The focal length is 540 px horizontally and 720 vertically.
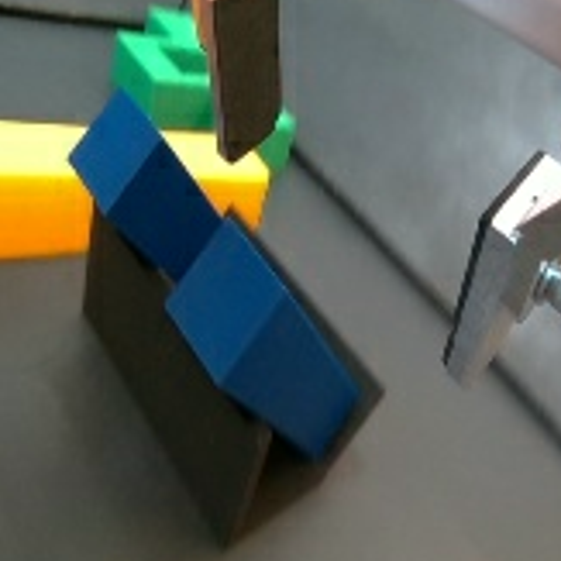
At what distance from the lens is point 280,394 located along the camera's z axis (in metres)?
0.19

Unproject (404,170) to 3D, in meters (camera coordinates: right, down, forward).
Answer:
(0.100, -0.066, 0.435)

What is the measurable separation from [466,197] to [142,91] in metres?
0.25

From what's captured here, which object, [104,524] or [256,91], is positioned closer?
[256,91]

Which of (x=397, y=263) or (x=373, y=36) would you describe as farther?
(x=373, y=36)

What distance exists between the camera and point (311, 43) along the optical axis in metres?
0.51

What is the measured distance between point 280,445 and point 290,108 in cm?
30.5

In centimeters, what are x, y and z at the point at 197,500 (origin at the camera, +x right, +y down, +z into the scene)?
(-3.3, 6.7, 21.7)

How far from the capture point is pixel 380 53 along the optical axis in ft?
1.58

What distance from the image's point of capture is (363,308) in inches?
14.13

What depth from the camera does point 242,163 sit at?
347 mm

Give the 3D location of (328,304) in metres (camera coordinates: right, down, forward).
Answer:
(0.032, 0.012, 0.348)

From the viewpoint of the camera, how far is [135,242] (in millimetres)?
213

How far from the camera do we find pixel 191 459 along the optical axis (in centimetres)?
21.6

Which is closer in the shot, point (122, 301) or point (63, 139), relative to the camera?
point (122, 301)

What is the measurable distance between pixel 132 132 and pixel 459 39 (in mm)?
345

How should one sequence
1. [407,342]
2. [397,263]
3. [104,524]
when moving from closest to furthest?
[104,524] < [407,342] < [397,263]

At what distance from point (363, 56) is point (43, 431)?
0.37 meters

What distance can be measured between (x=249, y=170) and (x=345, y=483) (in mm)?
162

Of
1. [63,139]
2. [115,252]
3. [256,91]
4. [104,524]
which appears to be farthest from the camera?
[63,139]

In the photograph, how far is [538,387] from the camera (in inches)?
13.64

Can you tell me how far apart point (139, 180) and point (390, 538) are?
0.519 feet

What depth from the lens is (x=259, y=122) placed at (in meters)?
0.17
